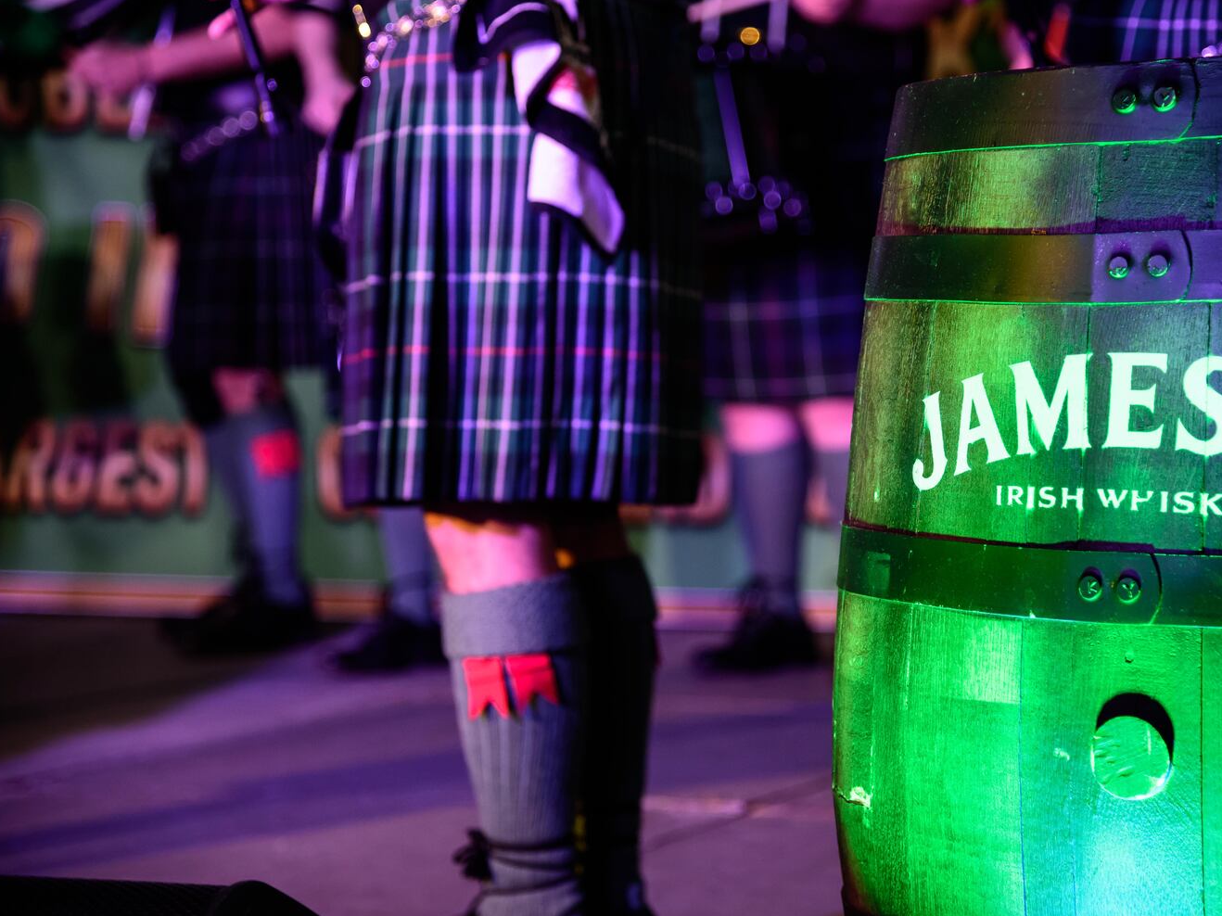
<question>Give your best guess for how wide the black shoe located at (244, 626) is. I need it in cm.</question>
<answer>Something like 12.1 centimeters.</answer>
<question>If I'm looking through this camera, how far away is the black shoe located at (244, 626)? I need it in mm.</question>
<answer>The depth is 4602 millimeters.</answer>
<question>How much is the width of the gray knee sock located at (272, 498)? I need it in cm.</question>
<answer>Looks like 10.5 centimeters.</answer>
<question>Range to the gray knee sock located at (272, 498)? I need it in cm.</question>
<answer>Around 467.3 centimeters.</answer>
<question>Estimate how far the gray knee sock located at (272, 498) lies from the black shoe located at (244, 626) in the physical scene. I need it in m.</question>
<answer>Roughly 0.231 meters.</answer>
